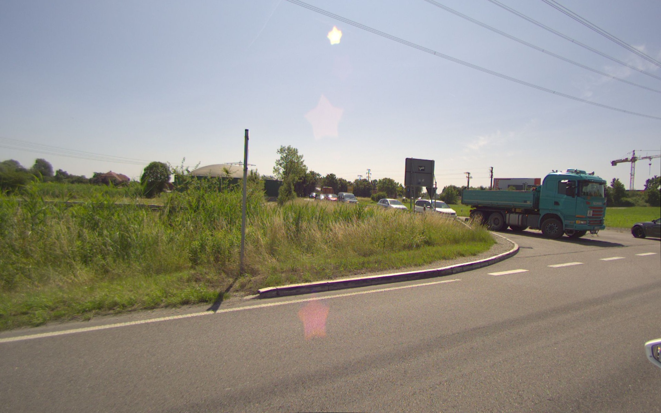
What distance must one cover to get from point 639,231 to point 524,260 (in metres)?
16.9

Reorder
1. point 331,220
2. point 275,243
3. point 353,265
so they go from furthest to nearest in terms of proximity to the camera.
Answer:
point 331,220, point 275,243, point 353,265

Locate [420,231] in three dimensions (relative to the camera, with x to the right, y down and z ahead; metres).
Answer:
(3.00, 0.73, 11.64)

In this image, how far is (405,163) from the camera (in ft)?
67.8

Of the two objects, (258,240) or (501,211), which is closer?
(258,240)

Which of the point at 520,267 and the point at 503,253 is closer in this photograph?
the point at 520,267

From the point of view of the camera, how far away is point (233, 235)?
8.97 meters

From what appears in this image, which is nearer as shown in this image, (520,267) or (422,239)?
(520,267)

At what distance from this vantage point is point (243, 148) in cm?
628

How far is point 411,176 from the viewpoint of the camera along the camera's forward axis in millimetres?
20819

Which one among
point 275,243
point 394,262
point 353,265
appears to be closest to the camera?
point 353,265

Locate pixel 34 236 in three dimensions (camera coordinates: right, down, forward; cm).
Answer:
(-569, 51, 646)

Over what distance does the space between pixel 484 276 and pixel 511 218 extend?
552 inches

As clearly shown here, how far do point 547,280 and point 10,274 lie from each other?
33.9ft

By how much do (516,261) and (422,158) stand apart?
12071 millimetres

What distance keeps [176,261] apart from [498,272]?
733 cm

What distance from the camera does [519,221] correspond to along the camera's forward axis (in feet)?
64.3

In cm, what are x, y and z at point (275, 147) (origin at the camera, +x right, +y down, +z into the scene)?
(-1154, -1192, 6783)

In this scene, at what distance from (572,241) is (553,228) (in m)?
2.12

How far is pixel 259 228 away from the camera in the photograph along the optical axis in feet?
30.0

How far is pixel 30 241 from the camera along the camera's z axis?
6336 millimetres

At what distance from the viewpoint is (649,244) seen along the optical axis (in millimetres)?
15608

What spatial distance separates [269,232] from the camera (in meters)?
8.82
